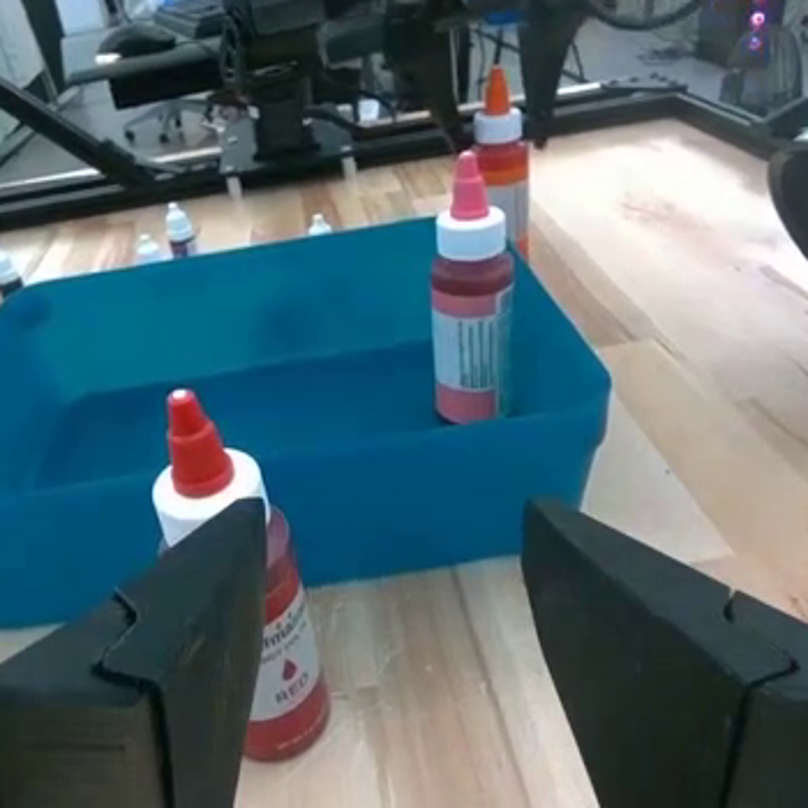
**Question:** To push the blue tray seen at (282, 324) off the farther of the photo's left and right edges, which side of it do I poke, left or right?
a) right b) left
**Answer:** b

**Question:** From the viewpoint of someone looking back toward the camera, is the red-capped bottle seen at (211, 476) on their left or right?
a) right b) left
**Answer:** a

